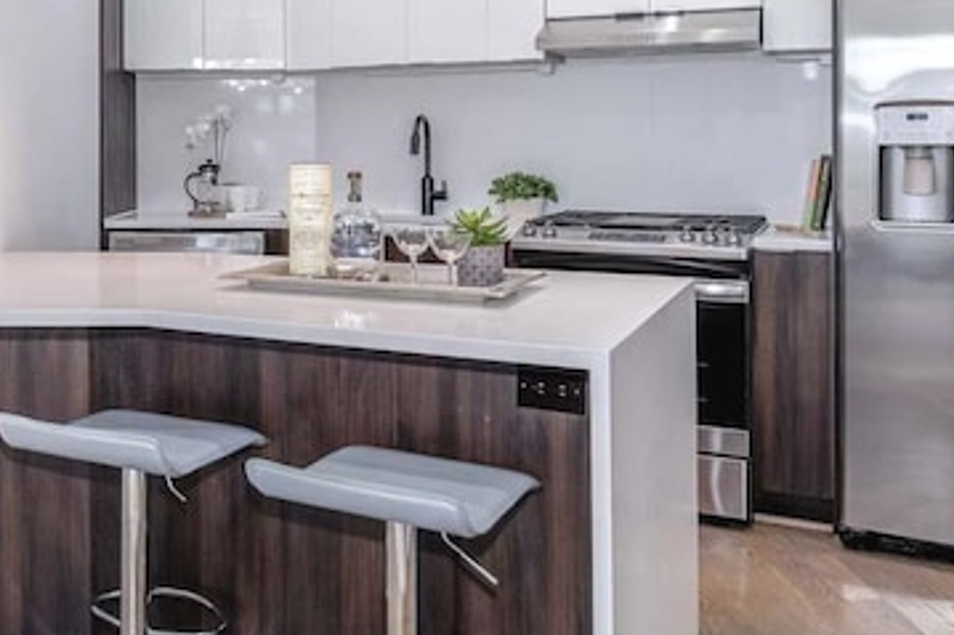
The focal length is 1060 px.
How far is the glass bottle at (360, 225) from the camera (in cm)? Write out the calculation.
Edges: (357, 170), (357, 278)
Real span ≈ 24.2 cm
Span in the image = 278 - 170 = 108 px
Distance = focal length × real span / span in the image = 1060 × 24.2 / 108 = 237.5 cm
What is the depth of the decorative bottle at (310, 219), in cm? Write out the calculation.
Edges: (310, 164), (310, 276)
Real span ≈ 24.4 cm
Span in the image = 276 - 164 = 112 px
Distance = focal length × real span / span in the image = 1060 × 24.4 / 112 = 230.9 cm
